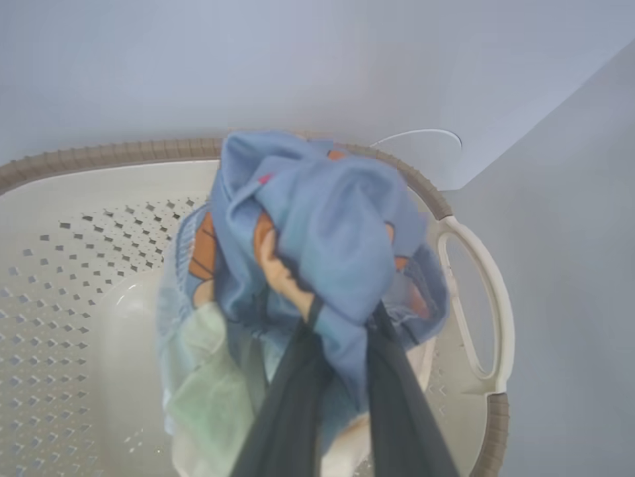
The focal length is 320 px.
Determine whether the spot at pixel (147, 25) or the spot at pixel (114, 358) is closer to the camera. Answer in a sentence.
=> The spot at pixel (147, 25) is closer to the camera.
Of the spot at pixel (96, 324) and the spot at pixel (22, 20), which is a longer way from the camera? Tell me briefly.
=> Looks like the spot at pixel (96, 324).
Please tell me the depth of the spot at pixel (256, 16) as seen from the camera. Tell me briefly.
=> Roughly 15.0 cm.
